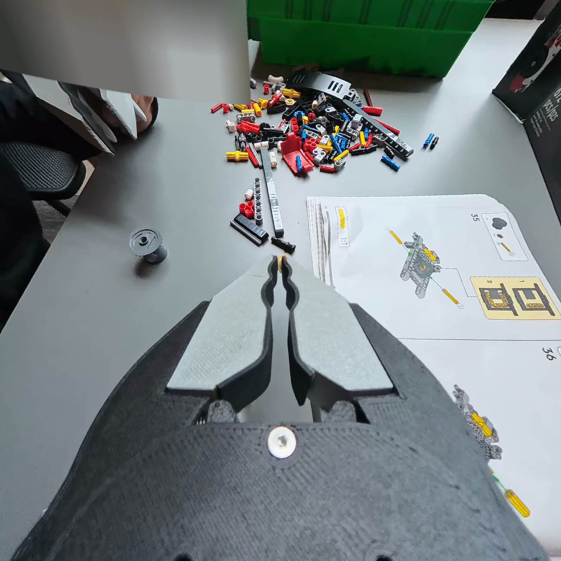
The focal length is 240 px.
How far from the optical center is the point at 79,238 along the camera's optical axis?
226mm

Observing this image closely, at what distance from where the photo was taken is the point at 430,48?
0.307 metres

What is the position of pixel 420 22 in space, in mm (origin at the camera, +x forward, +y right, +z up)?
(287, 170, 315)

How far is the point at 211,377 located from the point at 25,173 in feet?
1.283

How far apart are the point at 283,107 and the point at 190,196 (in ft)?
0.573

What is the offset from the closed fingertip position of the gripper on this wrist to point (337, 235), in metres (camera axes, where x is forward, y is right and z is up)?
(0.068, 0.053, 0.029)

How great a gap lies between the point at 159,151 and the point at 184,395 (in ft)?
0.997

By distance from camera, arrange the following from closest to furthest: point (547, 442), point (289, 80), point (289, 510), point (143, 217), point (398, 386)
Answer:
point (289, 510) → point (398, 386) → point (547, 442) → point (143, 217) → point (289, 80)

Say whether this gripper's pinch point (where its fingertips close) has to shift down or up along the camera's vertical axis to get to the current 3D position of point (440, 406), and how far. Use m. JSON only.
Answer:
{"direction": "down", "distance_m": 0.046}

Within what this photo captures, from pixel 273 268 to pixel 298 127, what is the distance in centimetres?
23.9

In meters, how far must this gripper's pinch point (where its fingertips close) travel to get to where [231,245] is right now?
0.086

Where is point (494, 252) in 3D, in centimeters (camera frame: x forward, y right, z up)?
(21.9, 19.9, 2.6)

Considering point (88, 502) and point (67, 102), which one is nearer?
point (88, 502)

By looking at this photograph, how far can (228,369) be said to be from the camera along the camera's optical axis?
69 mm

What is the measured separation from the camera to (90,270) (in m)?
0.212

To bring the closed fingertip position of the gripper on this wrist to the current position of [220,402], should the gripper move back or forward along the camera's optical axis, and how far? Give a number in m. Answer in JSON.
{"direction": "back", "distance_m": 0.093}

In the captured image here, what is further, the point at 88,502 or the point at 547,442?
the point at 547,442

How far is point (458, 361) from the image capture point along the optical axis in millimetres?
176

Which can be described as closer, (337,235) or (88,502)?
(88,502)

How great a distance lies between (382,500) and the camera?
0.042 meters

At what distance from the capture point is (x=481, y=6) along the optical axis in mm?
266

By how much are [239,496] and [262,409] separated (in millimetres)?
135

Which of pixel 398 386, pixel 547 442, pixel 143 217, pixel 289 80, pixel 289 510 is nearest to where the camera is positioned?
pixel 289 510

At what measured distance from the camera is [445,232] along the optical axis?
228 millimetres

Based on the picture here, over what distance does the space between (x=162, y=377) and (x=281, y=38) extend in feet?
1.444

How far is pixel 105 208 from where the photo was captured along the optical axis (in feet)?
0.789

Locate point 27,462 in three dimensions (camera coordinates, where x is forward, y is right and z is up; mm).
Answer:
(154, -165, -119)
